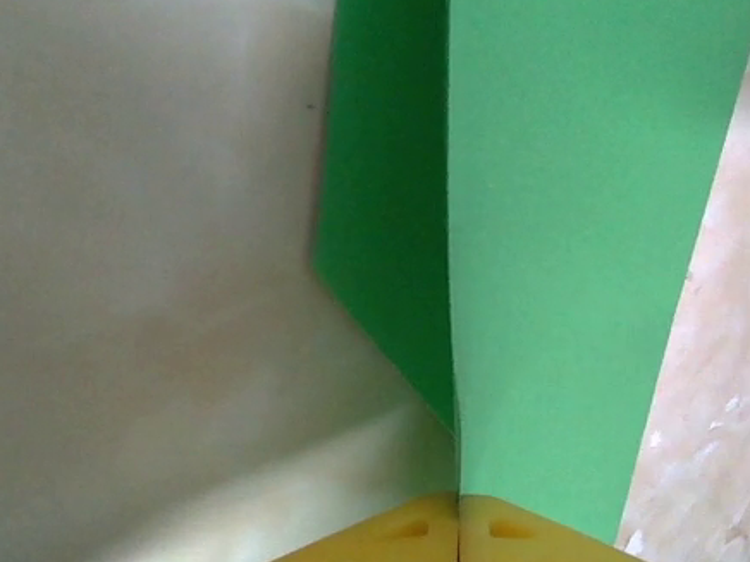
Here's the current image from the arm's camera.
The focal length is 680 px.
The gripper-frame move from the fingertips to the paper at [577, 157] is 0.021 meters right, 0.040 meters up and 0.047 meters forward.
